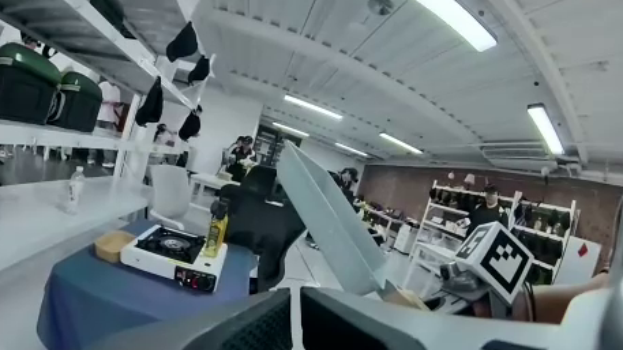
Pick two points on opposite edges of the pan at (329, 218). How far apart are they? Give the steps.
Real size ≈ 17.8 cm
Edge pixels: (289, 147), (376, 292)
Apparent size = sqrt((376 - 289)^2 + (292 - 147)^2) = 169 px
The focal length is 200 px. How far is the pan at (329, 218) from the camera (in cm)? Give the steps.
Depth = focal length * real size / apparent size = 200 * 17.8 / 169 = 21.1 cm
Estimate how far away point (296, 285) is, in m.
2.149
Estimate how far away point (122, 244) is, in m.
0.661
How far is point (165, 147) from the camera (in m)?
1.386
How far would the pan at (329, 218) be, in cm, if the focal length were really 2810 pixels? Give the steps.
Depth = focal length * real size / apparent size = 2810 * 17.8 / 169 = 296.0 cm
